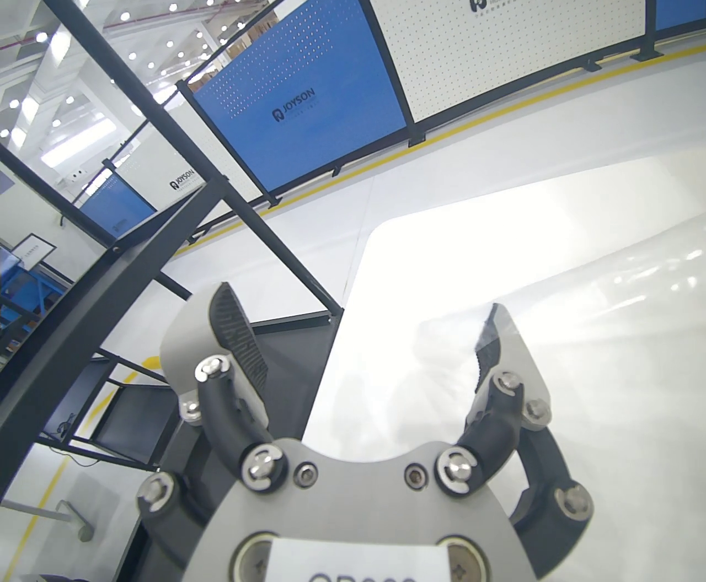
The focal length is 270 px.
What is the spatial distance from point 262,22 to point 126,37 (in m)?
3.35

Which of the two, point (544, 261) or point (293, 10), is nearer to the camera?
point (544, 261)

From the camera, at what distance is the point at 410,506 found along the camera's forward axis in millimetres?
55

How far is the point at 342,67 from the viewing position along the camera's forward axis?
1664 mm

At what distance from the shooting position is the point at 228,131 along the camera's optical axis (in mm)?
2022

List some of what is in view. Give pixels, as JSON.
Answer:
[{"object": "black metal rack", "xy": [138, 254]}, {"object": "clear plastic sheet", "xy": [579, 287]}]

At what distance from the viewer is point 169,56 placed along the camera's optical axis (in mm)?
3407

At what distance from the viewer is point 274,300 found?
1416mm

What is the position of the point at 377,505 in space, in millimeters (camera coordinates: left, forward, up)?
(-4, 55, -46)

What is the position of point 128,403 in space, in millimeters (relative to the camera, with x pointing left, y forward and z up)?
(994, 1075, -485)

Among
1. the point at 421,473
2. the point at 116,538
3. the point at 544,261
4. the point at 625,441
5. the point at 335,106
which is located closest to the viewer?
the point at 421,473

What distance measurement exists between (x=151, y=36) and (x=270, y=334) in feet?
16.75

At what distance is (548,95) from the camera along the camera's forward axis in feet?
4.98

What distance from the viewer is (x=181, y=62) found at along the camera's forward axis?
341.0 centimetres

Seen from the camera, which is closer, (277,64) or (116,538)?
(116,538)

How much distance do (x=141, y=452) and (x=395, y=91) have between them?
2339 millimetres

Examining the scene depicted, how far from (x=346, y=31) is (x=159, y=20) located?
365.2 cm

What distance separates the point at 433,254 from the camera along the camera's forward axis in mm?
272
